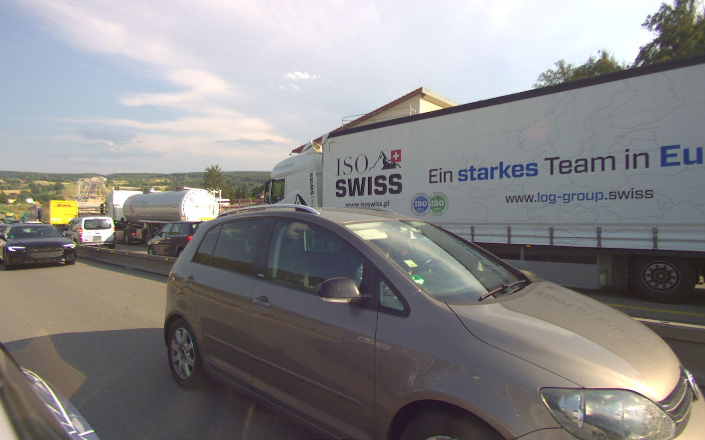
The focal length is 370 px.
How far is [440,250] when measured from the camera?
3.22 metres

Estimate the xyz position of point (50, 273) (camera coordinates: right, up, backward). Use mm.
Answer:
(-8794, -1593, -10883)

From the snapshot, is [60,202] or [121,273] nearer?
[121,273]

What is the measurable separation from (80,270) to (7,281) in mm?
2144

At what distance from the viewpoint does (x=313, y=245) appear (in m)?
3.25

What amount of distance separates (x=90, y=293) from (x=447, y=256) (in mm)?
7769

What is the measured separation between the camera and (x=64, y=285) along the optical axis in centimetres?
870

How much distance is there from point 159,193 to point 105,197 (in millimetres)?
7607

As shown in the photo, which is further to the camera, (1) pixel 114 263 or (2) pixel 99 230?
(2) pixel 99 230

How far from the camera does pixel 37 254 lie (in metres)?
12.1

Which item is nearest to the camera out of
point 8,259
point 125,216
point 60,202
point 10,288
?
point 10,288

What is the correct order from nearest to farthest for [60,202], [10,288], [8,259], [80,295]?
[80,295] < [10,288] < [8,259] < [60,202]

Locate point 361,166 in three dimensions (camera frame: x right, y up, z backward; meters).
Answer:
(0.40, 1.42, -10.29)

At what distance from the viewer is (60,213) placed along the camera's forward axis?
42.8 m

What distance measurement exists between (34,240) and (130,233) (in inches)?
447

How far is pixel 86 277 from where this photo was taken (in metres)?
10.1

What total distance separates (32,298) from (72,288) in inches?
40.3

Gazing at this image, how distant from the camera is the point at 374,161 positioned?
32.8ft

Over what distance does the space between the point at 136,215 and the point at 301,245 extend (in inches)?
904

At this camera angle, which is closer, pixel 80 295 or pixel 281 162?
pixel 80 295

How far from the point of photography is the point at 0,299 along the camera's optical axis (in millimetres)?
7214

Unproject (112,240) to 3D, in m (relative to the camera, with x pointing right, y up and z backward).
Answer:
(-12.56, -1.15, -19.57)

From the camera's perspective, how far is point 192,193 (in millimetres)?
19084
